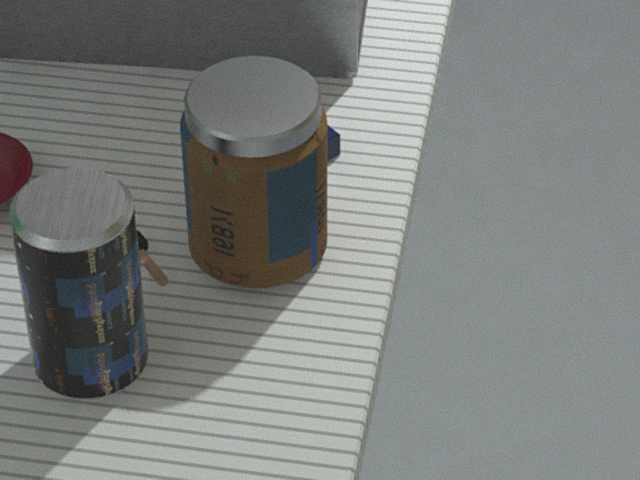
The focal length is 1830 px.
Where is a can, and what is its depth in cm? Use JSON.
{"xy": [80, 282], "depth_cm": 96.1}
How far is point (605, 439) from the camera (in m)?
1.97
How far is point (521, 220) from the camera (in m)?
2.23
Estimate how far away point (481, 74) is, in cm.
244.5
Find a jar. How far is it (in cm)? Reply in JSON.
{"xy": [255, 171], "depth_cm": 102.2}
